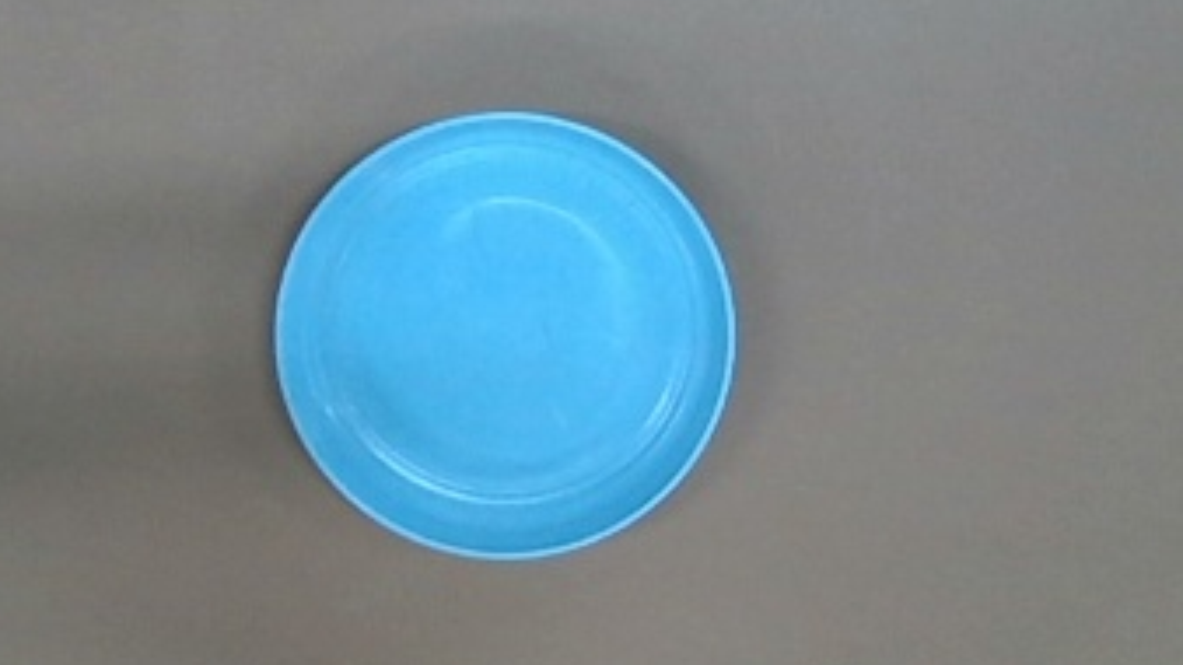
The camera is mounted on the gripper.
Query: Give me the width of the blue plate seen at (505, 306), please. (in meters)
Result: 0.197 meters
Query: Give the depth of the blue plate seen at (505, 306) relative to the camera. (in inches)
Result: 23.8 inches
